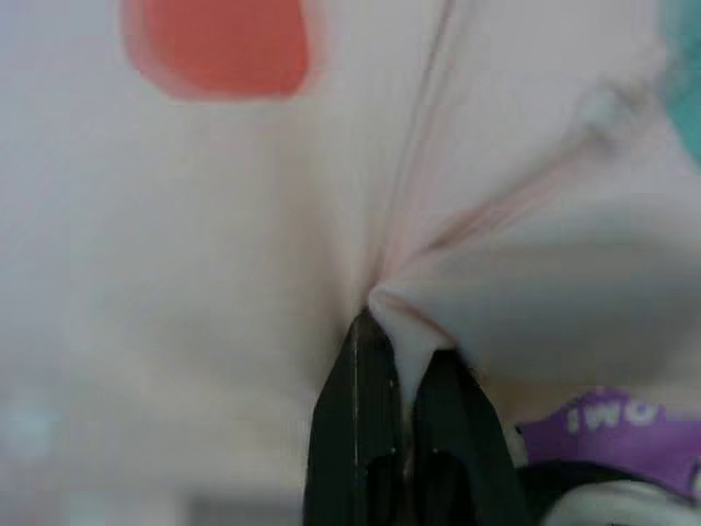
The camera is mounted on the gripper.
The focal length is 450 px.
Roughly how far is point (405, 353) from point (376, 180) in the actual scene? Reply in plain English. -> The segment joining point (405, 353) and point (376, 180) has a length of 0.034 m.
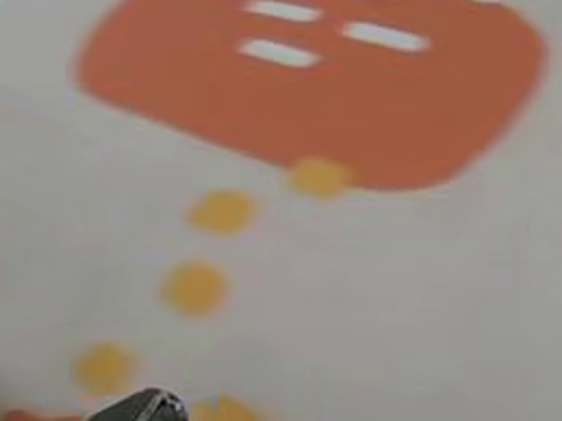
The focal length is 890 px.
Roughly how far is point (500, 205) from point (53, 44) in the actual scene? Reply in plain English. -> The segment joining point (500, 205) and point (53, 44) has a length of 0.097 m.
